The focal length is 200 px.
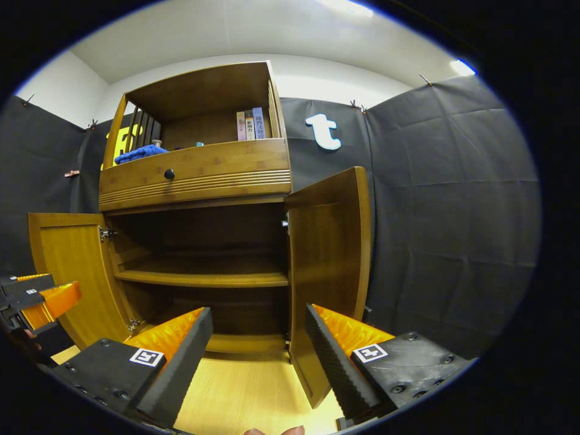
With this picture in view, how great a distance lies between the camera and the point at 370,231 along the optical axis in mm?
164

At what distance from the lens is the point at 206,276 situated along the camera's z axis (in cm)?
47.9

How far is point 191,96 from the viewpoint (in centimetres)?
57.9

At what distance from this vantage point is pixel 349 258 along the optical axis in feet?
0.600

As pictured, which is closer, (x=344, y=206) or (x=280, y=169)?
(x=344, y=206)

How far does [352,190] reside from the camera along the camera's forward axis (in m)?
0.168

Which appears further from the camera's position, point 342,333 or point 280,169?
point 280,169

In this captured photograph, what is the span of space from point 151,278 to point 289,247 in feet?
1.351

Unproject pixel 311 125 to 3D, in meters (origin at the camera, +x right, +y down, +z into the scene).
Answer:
(0.156, -0.640, 1.071)

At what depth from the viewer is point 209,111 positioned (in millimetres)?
735

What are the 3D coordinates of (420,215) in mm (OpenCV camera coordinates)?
(672, -17, 828)

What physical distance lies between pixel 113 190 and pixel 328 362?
625 mm

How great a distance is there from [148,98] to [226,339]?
43.43 inches

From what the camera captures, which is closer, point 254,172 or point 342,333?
point 342,333

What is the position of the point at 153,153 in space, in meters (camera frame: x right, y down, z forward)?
(-0.385, -0.219, 0.431)

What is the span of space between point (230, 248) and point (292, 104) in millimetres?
1076

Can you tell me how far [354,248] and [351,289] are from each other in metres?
0.048

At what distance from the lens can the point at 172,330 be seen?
86mm

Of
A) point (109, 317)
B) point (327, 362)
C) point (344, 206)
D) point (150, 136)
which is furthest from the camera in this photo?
point (150, 136)

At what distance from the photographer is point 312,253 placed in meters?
0.292

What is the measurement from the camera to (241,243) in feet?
2.619

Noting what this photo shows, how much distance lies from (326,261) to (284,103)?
4.046 feet

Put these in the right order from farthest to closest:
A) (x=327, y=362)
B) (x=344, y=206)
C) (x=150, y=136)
1. (x=150, y=136)
2. (x=344, y=206)
3. (x=327, y=362)
